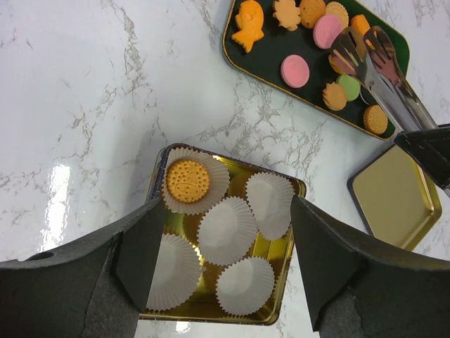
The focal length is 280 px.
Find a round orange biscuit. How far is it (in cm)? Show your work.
Location: (188, 177)
Opposite edges: (187, 160), (187, 202)
Apparent size = 202 - 160 = 42 px
Actual size ≈ 4.7 cm
Distance = focal length · actual size / apparent size = 280 · 4.7 / 42 = 31.3 cm
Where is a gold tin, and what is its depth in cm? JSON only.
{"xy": [202, 308], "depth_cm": 29.6}
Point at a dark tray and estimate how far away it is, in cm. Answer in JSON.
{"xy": [261, 63], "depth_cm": 36.1}
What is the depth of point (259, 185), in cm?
32.9
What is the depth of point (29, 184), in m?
0.261
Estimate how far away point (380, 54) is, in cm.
31.5
